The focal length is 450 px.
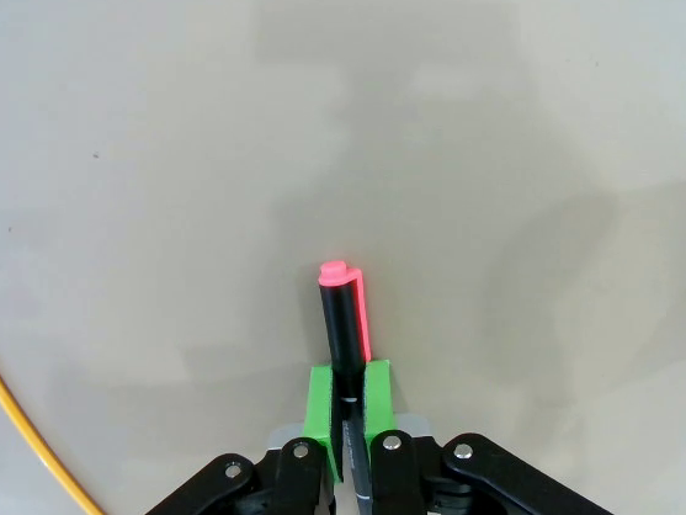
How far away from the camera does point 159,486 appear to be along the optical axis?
0.187 m

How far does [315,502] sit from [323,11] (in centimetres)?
13.1

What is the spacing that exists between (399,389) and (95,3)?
178 mm

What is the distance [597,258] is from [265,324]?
120 millimetres

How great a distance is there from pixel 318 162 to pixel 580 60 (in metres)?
0.091

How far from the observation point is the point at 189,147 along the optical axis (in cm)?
13.6

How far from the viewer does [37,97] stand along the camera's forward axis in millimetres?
131

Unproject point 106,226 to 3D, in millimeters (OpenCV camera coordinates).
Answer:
(-85, -12, 146)

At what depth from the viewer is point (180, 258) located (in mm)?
148

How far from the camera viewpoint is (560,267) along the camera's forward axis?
0.462 ft

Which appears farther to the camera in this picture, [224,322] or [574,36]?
[224,322]

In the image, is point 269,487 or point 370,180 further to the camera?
point 370,180

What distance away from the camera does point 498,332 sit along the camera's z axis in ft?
0.492

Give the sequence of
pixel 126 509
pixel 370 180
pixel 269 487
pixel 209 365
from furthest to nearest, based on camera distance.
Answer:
pixel 126 509 → pixel 209 365 → pixel 370 180 → pixel 269 487

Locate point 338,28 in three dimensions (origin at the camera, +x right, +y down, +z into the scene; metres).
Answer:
(-0.002, -0.068, 0.122)

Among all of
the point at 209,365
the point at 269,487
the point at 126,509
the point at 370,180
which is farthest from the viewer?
the point at 126,509

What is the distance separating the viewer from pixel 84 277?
15.3cm

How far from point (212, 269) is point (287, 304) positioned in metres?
0.029

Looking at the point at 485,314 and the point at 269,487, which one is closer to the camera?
the point at 269,487

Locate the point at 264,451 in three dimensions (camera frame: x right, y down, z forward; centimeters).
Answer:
(-3.3, 8.1, 17.3)

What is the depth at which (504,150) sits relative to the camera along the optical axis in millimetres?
130

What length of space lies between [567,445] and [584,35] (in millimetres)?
162

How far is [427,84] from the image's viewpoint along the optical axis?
12.6cm
